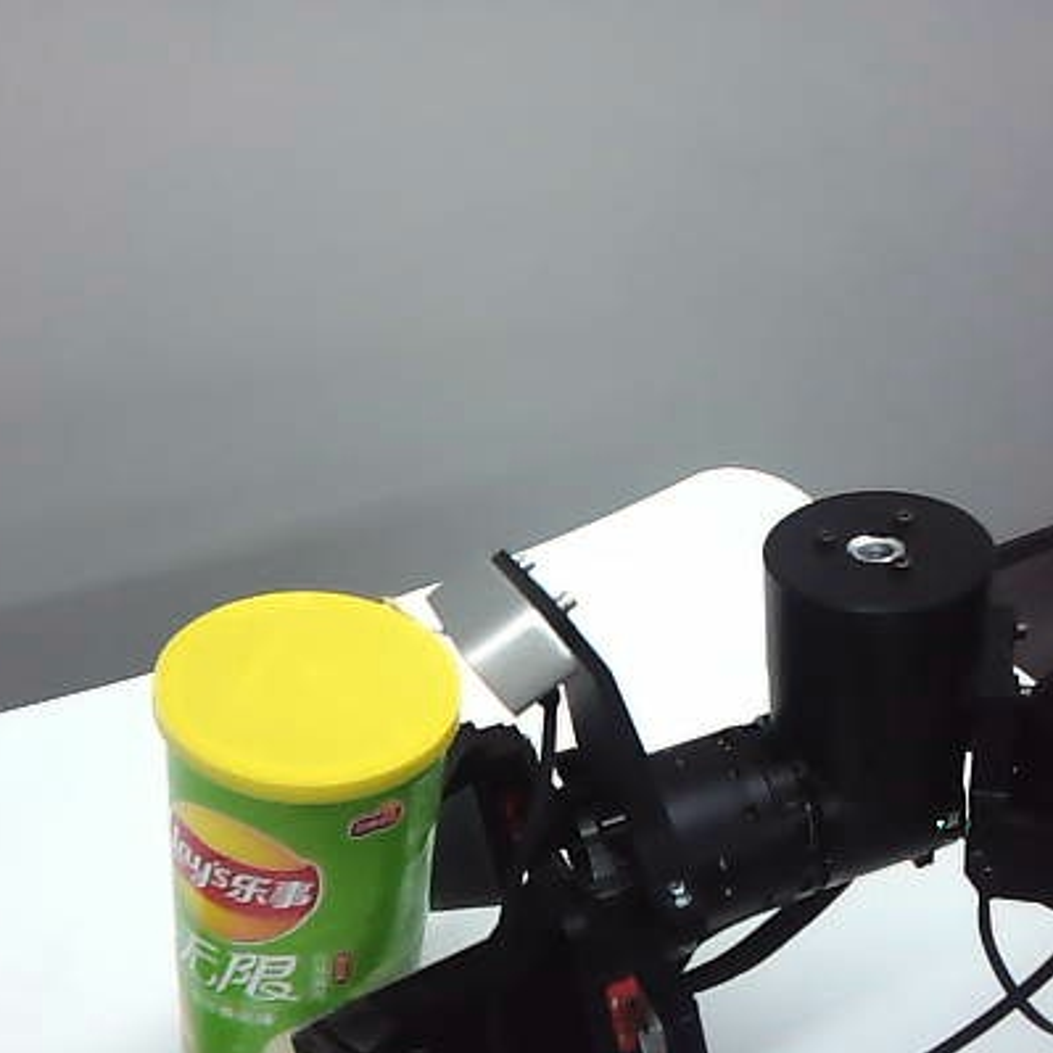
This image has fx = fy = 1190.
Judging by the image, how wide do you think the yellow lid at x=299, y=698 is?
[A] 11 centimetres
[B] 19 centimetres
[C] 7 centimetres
C
